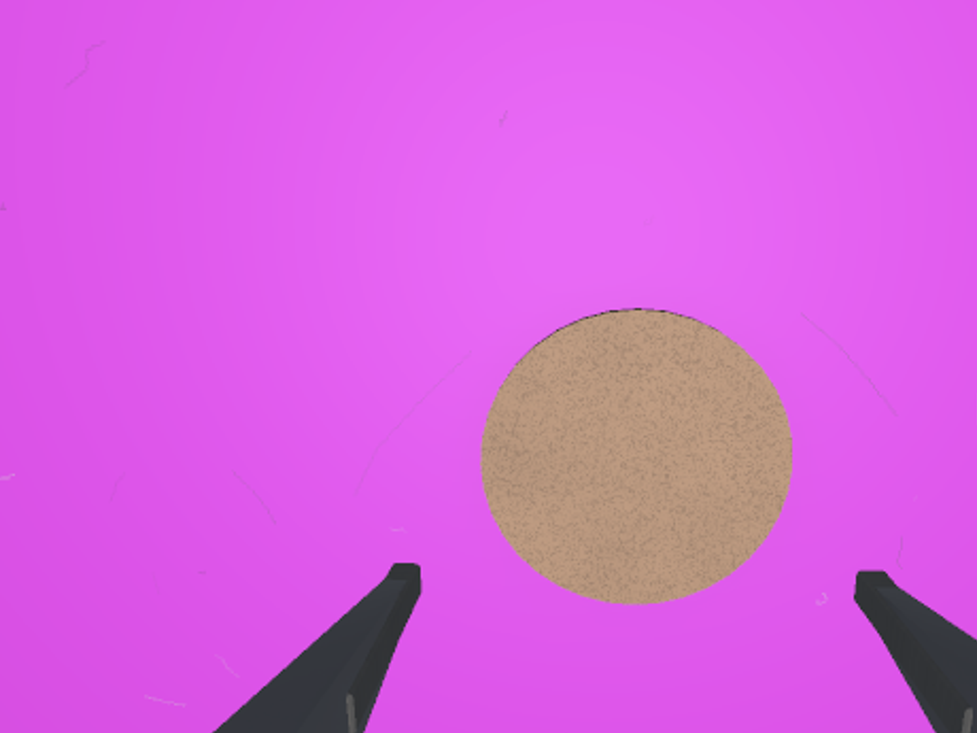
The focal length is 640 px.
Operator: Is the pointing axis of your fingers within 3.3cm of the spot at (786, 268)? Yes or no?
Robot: No.
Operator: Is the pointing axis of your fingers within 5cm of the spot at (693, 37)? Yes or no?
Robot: No.
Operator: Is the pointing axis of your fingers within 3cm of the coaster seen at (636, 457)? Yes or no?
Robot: Yes.
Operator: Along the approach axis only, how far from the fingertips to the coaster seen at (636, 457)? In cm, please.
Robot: About 4.7cm.
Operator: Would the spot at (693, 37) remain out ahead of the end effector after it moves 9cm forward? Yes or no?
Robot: No.
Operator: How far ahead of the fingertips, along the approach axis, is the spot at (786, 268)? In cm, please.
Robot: About 5.1cm.
